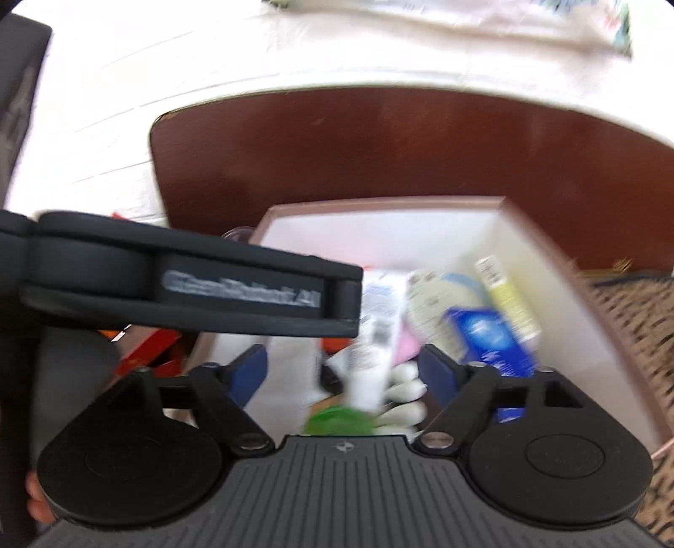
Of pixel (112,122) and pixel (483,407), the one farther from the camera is pixel (112,122).
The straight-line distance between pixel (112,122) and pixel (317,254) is 0.337 m.
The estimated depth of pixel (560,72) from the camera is 0.261 m.
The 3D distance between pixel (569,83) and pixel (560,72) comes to 0.019 m.
